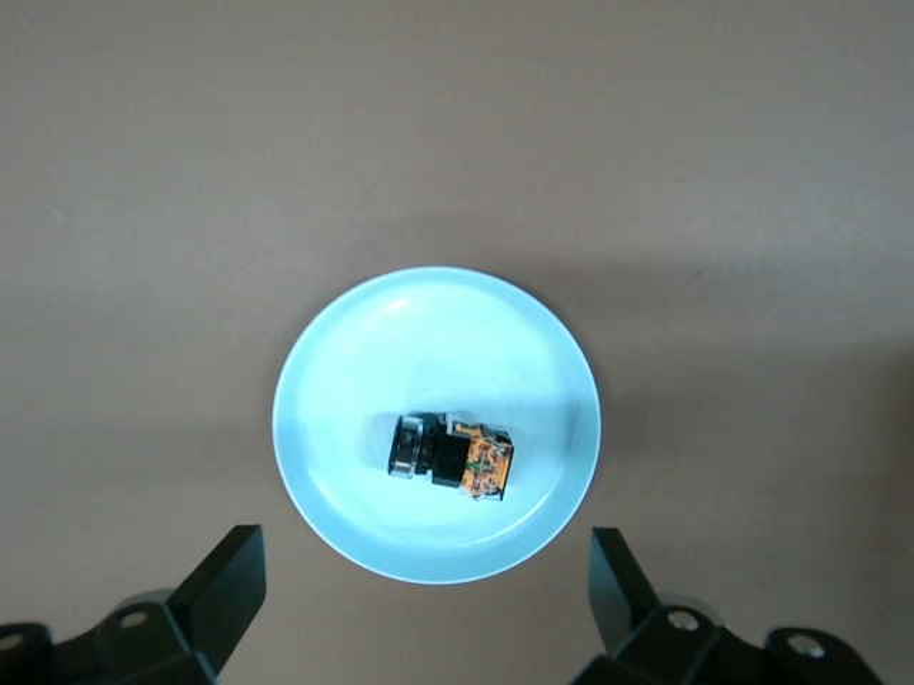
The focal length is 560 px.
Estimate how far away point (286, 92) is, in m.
0.305
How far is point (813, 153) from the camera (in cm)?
31.1
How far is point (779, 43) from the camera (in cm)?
30.3
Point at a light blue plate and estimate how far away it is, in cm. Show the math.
Position in the image: (436, 338)
Endpoints: (273, 425), (599, 425)
Size in pixels = 599 - 273 = 326 px
Physical size ≈ 18.5 cm
Distance from the camera = focal length · physical size / size in pixels = 560 · 18.5 / 326 = 31.8 cm
